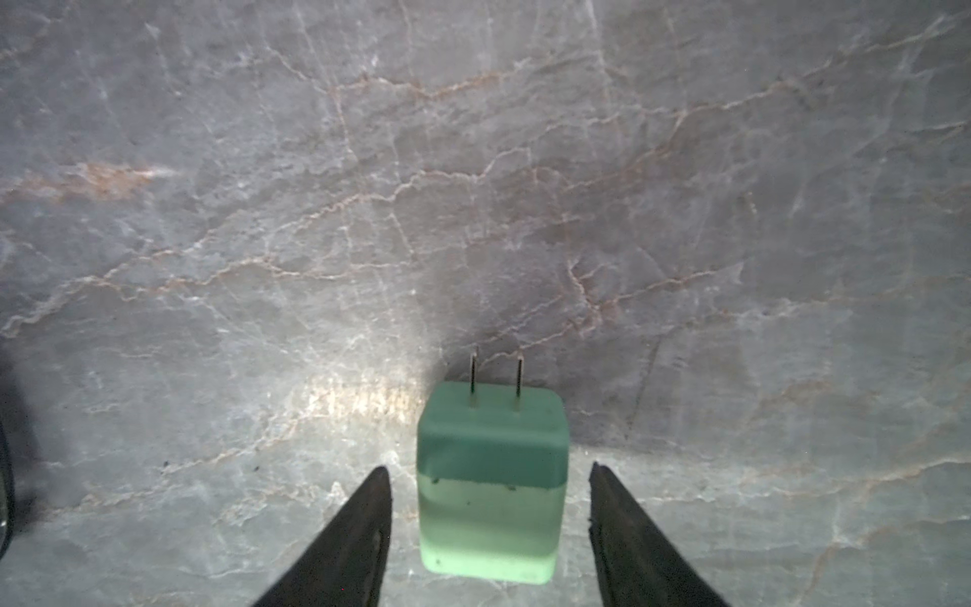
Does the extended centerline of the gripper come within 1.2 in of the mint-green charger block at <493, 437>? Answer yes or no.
yes
